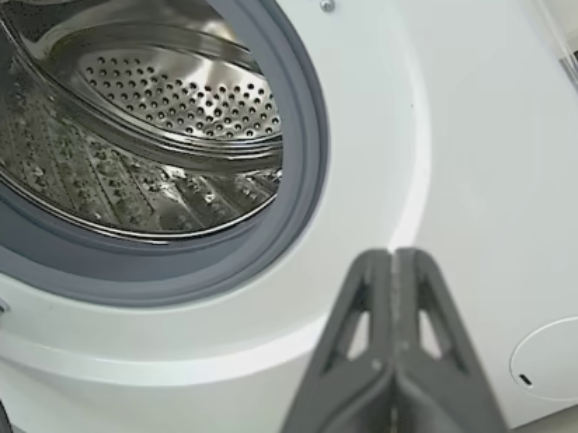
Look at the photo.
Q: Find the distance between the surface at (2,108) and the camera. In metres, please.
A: The depth is 0.807 m.
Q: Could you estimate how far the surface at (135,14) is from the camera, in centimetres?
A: The surface at (135,14) sits about 85.4 cm away.
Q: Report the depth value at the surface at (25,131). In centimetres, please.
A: 83.4 cm from the camera.
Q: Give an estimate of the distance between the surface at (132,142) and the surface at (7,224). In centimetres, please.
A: Roughly 33.8 cm in a straight line.
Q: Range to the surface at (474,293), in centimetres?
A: Its depth is about 53.6 cm.
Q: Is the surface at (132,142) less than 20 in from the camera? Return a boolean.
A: False
